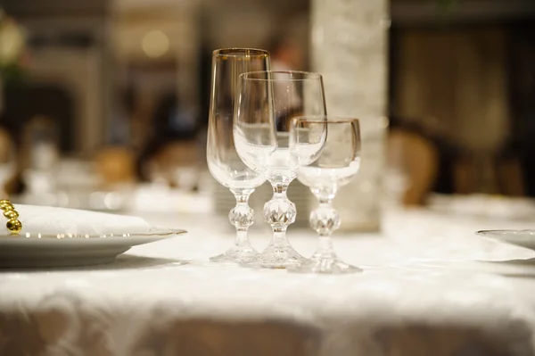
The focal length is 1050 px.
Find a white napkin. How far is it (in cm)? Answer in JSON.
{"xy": [76, 222], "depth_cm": 91.5}
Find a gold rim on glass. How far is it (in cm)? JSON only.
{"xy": [286, 78], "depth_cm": 93.2}
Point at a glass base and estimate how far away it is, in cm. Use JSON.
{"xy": [325, 266], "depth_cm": 88.2}
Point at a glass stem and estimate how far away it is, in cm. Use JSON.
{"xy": [325, 220], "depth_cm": 87.7}
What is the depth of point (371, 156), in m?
1.30
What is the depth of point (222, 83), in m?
0.99
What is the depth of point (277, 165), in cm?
93.3
